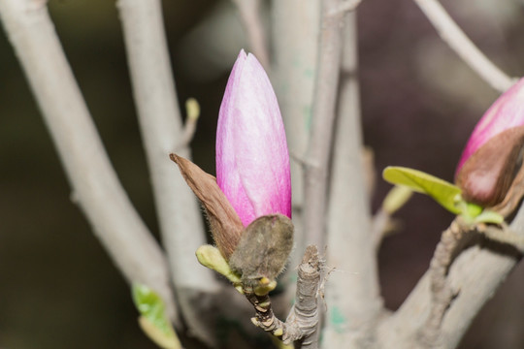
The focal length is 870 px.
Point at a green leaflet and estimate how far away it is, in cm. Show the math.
Pixel: (440, 194)
Endpoints: (385, 168), (501, 222)
Span in the image = √((501 − 385)² + (222 − 168)²) = 128 px
Real span ≈ 4.2 cm
Depth = focal length × real span ÷ span in the image = 870 × 4.2 ÷ 128 = 28.5 cm
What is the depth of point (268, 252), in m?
0.248
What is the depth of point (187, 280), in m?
0.400
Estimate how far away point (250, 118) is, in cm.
25.2
